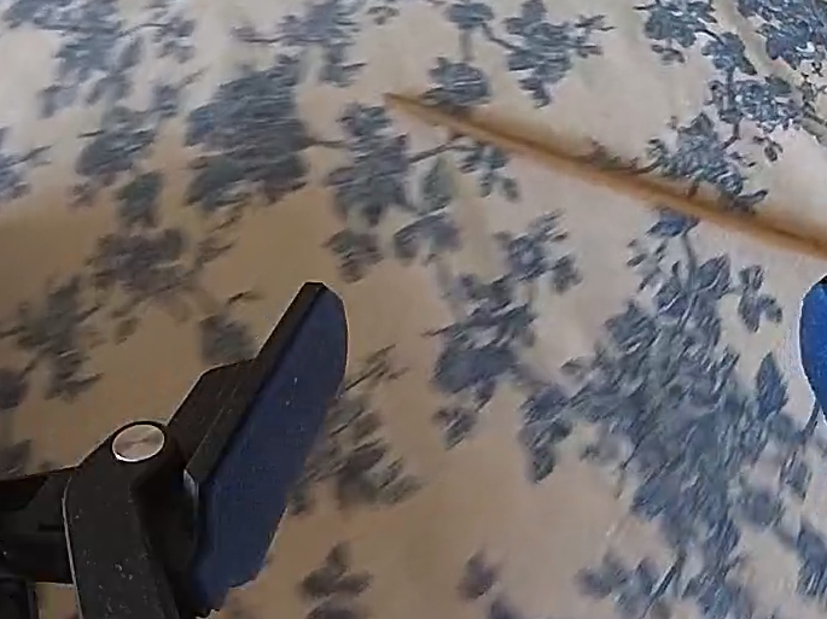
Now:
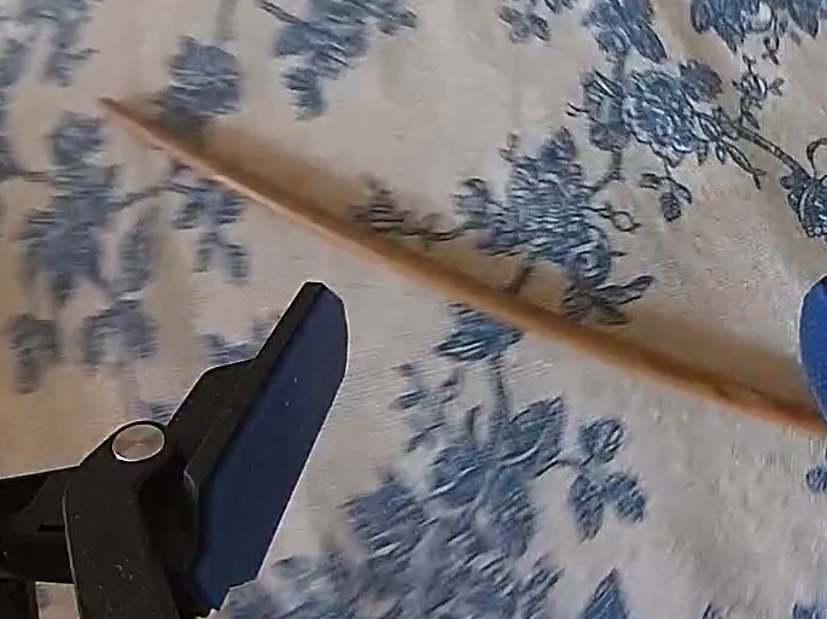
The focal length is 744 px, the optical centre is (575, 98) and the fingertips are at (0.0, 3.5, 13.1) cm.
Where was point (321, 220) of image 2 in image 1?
[564, 163]
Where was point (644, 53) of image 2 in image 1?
[742, 70]
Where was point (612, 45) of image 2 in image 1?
[723, 66]
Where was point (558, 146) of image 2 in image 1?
[701, 121]
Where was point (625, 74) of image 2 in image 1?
[733, 82]
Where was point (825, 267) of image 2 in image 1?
out of view
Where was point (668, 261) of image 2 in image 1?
[775, 181]
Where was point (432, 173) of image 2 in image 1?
[630, 136]
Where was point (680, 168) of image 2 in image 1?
[773, 133]
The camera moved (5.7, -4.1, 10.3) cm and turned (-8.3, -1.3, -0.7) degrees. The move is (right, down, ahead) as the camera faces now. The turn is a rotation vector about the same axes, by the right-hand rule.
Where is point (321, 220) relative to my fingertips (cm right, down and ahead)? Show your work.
In image 1: (564, 163)
Lens distortion: small
Without the rotation = (564, 163) rotated by (8.3, 1.3, 0.7) degrees = (581, 55)
Parallax in x = 581 − 321 = 260 px
Pixels from centre = 581 − 575 = 6 px
Depth = (focal length × move right − pixels from centre × move ahead) / parallax = (744 × 5.7 − 6 × 10.3) / 260 = (4240.8 − 61.8) / 260 = 4179 / 260 = 16.1 cm
Right of the camera ≈ -5.8 cm
Down from the camera ≈ 2.8 cm
From the fingertips = (right, down, depth) − fingertips = (-5.8, 2.8, 16.1) − (0.0, 3.5, 13.1) = (-5.8, -0.7, 3.0) cm
Is that point where the fingertips would close? no
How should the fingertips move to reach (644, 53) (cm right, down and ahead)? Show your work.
In image 1: (742, 70)
Lens distortion: small
Without the rotation = (742, 70) rotated by (8.3, 1.3, 0.7) degrees = (764, -38)
Parallax in x = 764 − 644 = 120 px
Pixels from centre = 764 − 575 = 189 px
Depth = (focal length × move right − pixels from centre × move ahead) / parallax = (744 × 5.7 − 189 × 10.3) / 120 = (4240.8 − 1946.7) / 120 = 2294.1 / 120 = 19.1 cm
Right of the camera = (x − centre x) × depth / focal length = (644 − 575) × 19.1 / 744 = 1.8 cm
Down from the camera = (y − centre y) × depth / focal length = (53 − 98) × 19.1 / 744 = -1.2 cm
From the fingertips = (right, down, depth) − fingertips = (1.8, -1.2, 19.1) − (0.0, 3.5, 13.1) = (1.8, -4.7, 6.0) cm
Is that point where the fingertips would close? no
